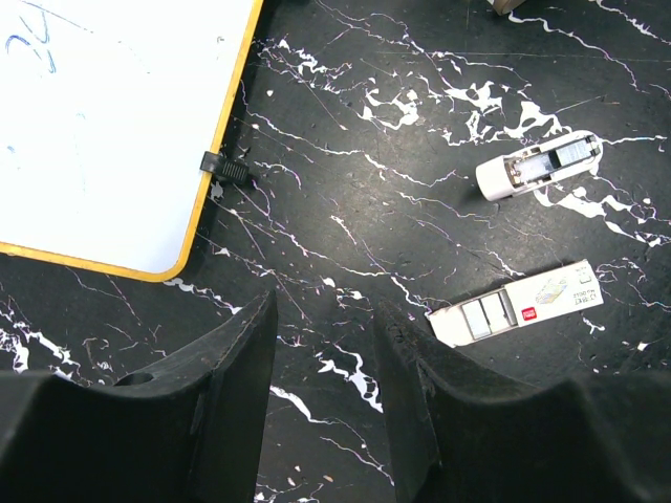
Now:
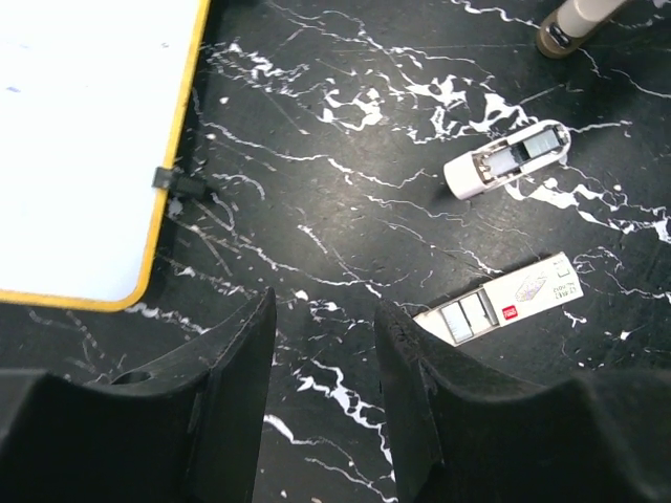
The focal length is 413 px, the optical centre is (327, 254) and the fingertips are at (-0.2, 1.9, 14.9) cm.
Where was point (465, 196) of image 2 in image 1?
[494, 197]
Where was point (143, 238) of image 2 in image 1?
[186, 217]
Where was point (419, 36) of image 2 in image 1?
[461, 41]
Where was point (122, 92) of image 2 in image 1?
[178, 80]
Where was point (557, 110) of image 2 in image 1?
[591, 121]
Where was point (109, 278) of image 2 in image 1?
[152, 250]
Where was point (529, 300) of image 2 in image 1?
[549, 303]
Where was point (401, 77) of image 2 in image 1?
[440, 80]
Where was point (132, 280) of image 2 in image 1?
[174, 255]
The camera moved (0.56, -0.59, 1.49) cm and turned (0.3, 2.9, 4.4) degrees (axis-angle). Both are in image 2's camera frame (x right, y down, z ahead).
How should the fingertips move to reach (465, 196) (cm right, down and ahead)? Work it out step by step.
Match in image 1: (494, 197)
Lens distortion: small
With the camera's turn undone = (494, 197) rotated by (-0.3, -2.9, -4.4) degrees = (465, 189)
Disparity in y = 189 - 196 = -7 px, too small to triangulate
Depth by eye: about 21.7 cm
Right of the camera = (x - centre x) * depth / focal length = (465 - 327) * 21.7 / 413 = 7.3 cm
Down from the camera = (y - centre y) * depth / focal length = (196 - 254) * 21.7 / 413 = -3.0 cm
From the fingertips = (right, down, depth) - fingertips = (7.3, -3.0, 21.7) - (-0.2, 1.9, 14.9) = (7.5, -4.9, 6.8) cm
Between the fingers? no
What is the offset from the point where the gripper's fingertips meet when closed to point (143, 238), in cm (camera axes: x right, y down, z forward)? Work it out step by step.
Match in image 1: (186, 217)
Lens distortion: small, but there's too little parallax to triangulate reliably
Depth by eye: about 25.9 cm
Right of the camera: about -11.7 cm
Down from the camera: about -1.0 cm
From the fingertips = (right, down, depth) - fingertips = (-11.7, -1.0, 25.9) - (-0.2, 1.9, 14.9) = (-11.5, -2.9, 11.0) cm
Between the fingers? no
